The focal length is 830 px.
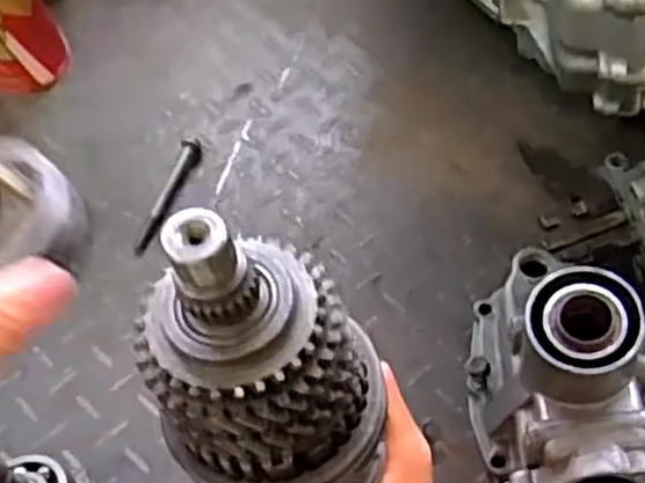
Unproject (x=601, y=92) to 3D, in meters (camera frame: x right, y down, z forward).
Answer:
(0.204, -0.111, 0.593)

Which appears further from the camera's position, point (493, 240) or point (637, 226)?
point (493, 240)

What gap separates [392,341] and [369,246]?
3.52 inches

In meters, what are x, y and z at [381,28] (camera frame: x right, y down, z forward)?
(0.058, -0.196, 0.791)

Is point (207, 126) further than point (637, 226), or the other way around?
point (207, 126)

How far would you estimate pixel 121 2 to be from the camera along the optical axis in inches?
33.27

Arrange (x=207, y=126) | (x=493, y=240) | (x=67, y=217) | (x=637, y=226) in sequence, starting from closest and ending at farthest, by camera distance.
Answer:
(x=67, y=217), (x=637, y=226), (x=493, y=240), (x=207, y=126)

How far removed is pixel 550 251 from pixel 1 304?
1.130 feet

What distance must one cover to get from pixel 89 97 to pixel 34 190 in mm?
486

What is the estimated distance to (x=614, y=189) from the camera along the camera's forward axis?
0.547 meters

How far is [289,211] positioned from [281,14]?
0.804 feet

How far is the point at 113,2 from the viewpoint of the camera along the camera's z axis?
84.8cm

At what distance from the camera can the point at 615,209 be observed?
546 millimetres

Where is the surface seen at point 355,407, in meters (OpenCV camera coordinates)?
(0.013, 0.060, 0.304)

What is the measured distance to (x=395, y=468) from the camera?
0.383 m

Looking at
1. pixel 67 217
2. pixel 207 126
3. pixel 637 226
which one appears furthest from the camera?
pixel 207 126

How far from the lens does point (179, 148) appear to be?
0.725 m

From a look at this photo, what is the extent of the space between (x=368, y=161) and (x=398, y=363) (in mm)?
188

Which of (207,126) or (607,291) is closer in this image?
(607,291)

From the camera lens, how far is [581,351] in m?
0.414

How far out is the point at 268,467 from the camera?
294 mm

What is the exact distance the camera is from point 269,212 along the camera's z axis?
671 mm

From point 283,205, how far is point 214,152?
0.086 m
